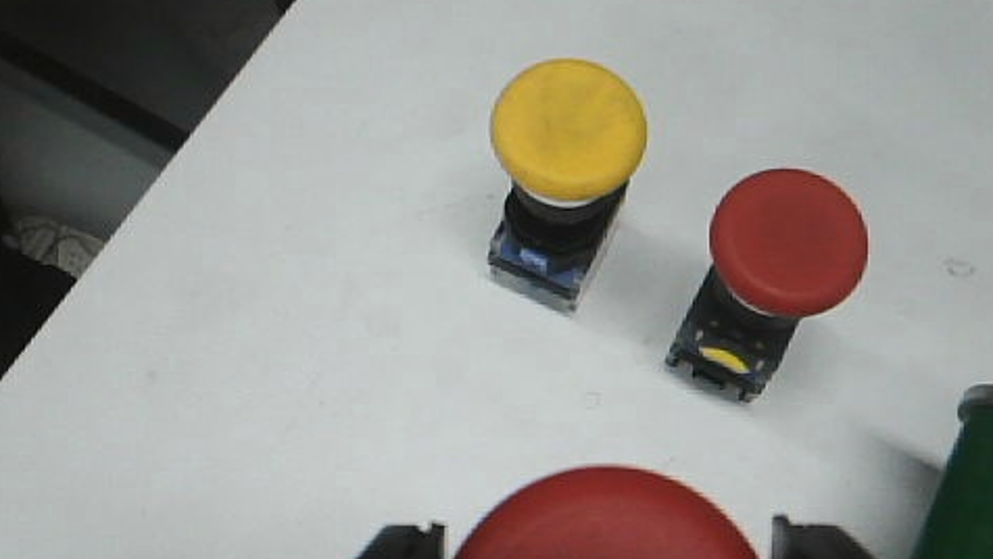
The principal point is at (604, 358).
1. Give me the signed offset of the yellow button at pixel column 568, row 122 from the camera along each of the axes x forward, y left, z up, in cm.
(24.8, 0.9, 5.7)
